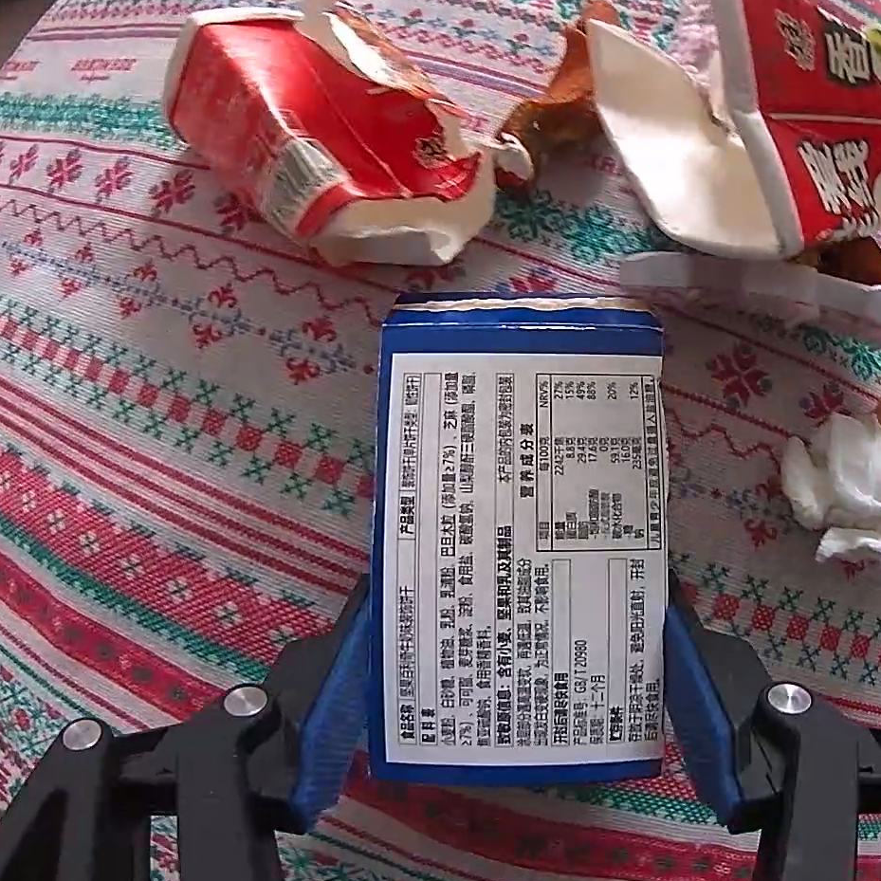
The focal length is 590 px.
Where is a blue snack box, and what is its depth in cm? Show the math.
Location: (521, 519)
Endpoints: (374, 538), (668, 545)
Span in the image = √((668 - 374)² + (545 - 538)²) = 294 px
True span ≈ 5.5 cm
Distance from the camera = focal length × true span / span in the image = 590 × 5.5 / 294 = 11.0 cm
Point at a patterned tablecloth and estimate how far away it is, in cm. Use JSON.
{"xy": [56, 481], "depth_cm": 12.3}
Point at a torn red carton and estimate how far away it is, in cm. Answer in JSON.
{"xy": [331, 130], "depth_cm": 10.7}
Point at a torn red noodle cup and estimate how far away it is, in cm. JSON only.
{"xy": [824, 101], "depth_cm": 9.3}
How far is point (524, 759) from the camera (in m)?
0.10
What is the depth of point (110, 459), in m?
0.13
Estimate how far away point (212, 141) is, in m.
0.12
